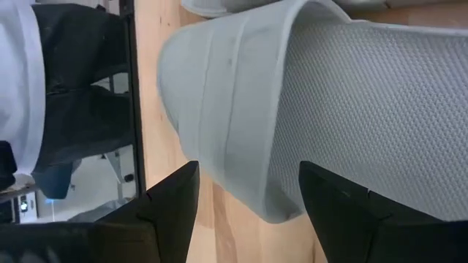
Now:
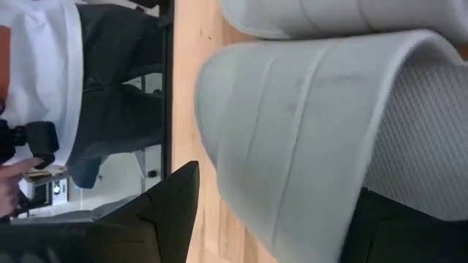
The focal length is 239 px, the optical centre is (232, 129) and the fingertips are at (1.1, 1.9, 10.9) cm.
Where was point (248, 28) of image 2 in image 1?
[200, 9]
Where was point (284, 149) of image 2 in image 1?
[226, 94]
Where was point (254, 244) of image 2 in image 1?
[222, 203]
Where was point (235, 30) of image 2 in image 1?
[189, 13]
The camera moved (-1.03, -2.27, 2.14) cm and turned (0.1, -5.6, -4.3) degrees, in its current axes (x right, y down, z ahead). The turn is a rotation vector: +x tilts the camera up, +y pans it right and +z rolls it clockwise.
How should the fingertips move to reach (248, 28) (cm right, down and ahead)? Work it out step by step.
Same point in image 1: (200, 9)
Lens distortion: small
Corrected for the turn = (200, 9) rotated by (-0.1, 5.6, 4.3) degrees = (233, 9)
Disparity in y = 9 - 28 = -19 px
Pixels from centre = 9 - 129 = -120 px
Depth = (focal length · move down - pixels from centre · move ahead) / disparity = (239 · (-2.27) - (-120) · 2.14) / (-19) = (-542.53 - (-256.8)) / (-19) = -285.73 / (-19) = 15.0 cm
Right of the camera = (x - centre x) · depth / focal length = (248 - 232) · 15.0 / 239 = 1.0 cm
Down from the camera = (y - centre y) · depth / focal length = (28 - 129) · 15.0 / 239 = -6.3 cm
From the fingertips = (right, down, depth) - fingertips = (1.0, -6.3, 15.0) - (1.1, 1.9, 10.9) = (-0.1, -8.2, 4.1) cm
Is that point where the fingertips would close? no
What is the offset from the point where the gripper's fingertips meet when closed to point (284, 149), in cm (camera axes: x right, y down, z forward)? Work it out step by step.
Same point in image 1: (226, 94)
Lens distortion: small
Corrected for the turn = (226, 94) rotated by (-0.1, 5.6, 4.3) degrees = (252, 95)
Disparity in y = 95 - 149 = -54 px
Pixels from centre = 95 - 129 = -34 px
Depth = (focal length · move down - pixels from centre · move ahead) / disparity = (239 · (-2.27) - (-34) · 2.14) / (-54) = (-542.53 - (-72.76)) / (-54) = -469.77 / (-54) = 8.7 cm
Right of the camera = (x - centre x) · depth / focal length = (284 - 232) · 8.7 / 239 = 1.9 cm
Down from the camera = (y - centre y) · depth / focal length = (149 - 129) · 8.7 / 239 = 0.7 cm
From the fingertips = (right, down, depth) - fingertips = (1.9, 0.7, 8.7) - (1.1, 1.9, 10.9) = (0.8, -1.2, -2.2) cm
Is that point where the fingertips would close? no
